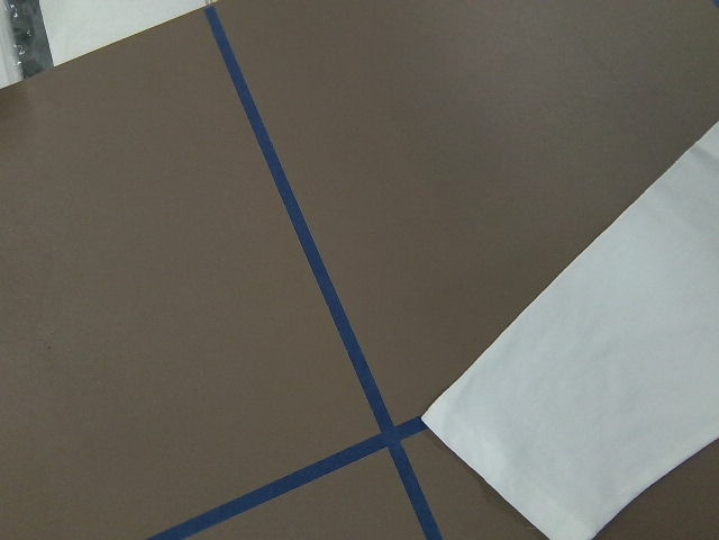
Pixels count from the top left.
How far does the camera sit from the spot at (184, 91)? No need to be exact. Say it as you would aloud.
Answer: Forty-four centimetres
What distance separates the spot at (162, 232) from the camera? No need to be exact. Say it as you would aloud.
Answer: Forty-one centimetres
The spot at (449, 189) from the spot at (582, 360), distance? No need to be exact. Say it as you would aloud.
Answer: Sixteen centimetres
